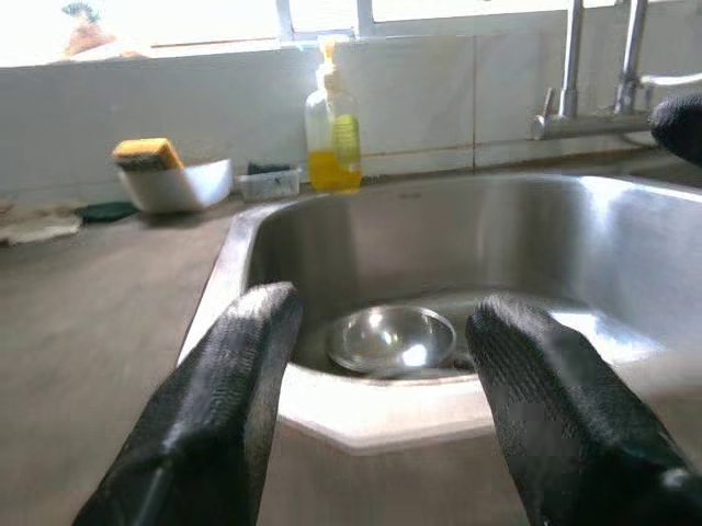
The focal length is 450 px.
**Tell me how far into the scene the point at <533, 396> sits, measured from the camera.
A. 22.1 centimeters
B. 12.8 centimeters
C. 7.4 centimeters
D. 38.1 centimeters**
C.

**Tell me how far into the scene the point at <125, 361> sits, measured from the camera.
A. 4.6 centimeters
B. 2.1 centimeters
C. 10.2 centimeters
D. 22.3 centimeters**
D.

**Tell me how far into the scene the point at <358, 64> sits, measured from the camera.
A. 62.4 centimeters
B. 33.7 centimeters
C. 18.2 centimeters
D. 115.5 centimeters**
A.

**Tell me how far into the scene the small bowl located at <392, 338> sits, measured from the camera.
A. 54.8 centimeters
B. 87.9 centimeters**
A.

